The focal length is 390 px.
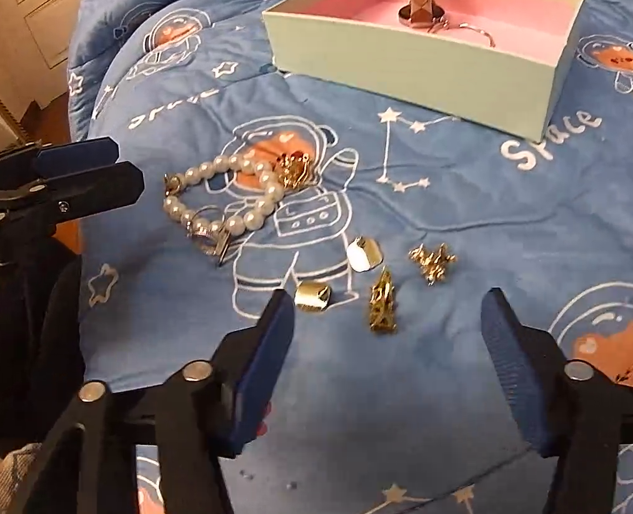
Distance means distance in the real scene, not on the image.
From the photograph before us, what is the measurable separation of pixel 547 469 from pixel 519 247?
9.4 centimetres

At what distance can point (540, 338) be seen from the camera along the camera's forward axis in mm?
82

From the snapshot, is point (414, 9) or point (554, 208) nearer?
point (554, 208)

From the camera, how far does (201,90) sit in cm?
26.3

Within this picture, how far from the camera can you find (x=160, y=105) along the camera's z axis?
0.261 m

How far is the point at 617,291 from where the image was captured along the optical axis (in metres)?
0.125

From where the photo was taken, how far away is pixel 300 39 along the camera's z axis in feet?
0.739

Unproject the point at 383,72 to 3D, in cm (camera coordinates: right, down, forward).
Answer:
(3.7, -10.8, 20.4)

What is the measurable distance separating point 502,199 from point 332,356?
104 millimetres

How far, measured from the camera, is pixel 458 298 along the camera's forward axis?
0.144 metres

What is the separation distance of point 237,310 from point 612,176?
193 mm

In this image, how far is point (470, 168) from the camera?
17.5 centimetres

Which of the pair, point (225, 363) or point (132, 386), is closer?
point (225, 363)

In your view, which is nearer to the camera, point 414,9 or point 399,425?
point 399,425

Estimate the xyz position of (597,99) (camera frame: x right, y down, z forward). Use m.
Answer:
(0.175, -0.095, 0.178)

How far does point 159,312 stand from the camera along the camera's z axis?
16.6 centimetres

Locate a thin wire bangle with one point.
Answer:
(468,33)

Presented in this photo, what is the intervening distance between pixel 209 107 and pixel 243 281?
14.6cm
